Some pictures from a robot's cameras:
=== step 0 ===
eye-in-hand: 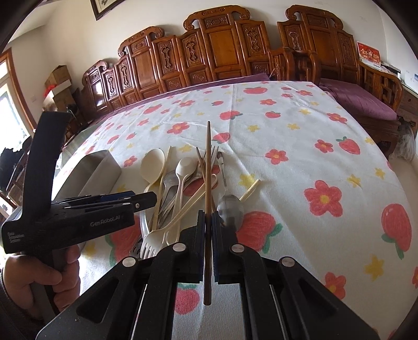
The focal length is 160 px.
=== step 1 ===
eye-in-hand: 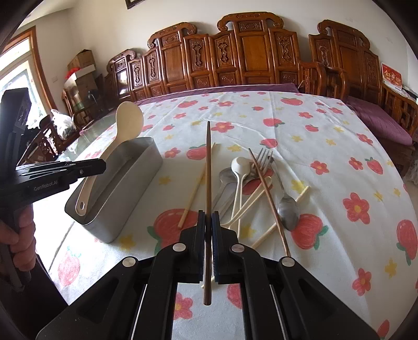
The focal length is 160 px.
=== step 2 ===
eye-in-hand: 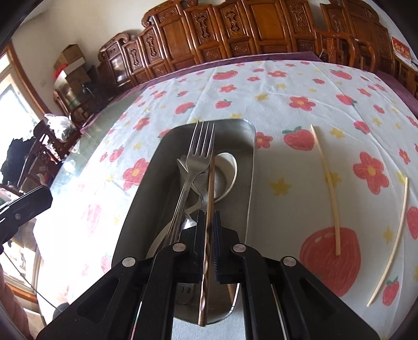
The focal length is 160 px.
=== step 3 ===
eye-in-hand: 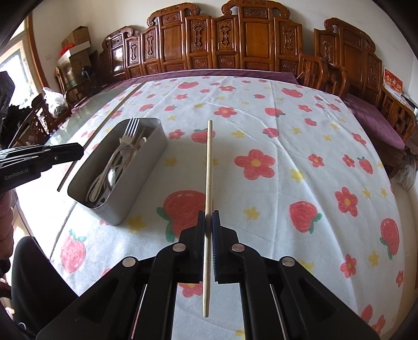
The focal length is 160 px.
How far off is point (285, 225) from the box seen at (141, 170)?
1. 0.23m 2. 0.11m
1
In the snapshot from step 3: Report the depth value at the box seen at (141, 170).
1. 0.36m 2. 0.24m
2
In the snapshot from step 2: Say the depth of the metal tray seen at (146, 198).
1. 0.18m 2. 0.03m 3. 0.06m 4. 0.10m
1
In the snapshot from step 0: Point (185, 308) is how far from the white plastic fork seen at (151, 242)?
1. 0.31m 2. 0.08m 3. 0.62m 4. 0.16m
2
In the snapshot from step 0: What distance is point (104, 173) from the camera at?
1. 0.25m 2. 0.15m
1
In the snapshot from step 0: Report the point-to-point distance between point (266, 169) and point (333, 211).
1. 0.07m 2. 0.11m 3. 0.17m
2
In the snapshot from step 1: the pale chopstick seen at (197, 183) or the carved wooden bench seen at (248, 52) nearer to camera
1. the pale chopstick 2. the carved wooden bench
1
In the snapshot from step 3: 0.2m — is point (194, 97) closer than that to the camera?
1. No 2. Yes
1
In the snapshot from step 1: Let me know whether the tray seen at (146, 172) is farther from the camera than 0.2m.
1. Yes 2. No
1
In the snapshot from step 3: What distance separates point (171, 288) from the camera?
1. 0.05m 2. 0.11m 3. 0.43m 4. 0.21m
1
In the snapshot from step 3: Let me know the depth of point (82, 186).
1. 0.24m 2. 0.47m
1
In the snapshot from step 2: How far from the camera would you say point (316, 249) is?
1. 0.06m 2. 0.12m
2
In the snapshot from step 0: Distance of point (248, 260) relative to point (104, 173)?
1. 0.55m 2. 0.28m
2
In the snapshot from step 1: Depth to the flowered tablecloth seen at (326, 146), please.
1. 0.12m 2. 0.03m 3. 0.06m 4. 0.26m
4
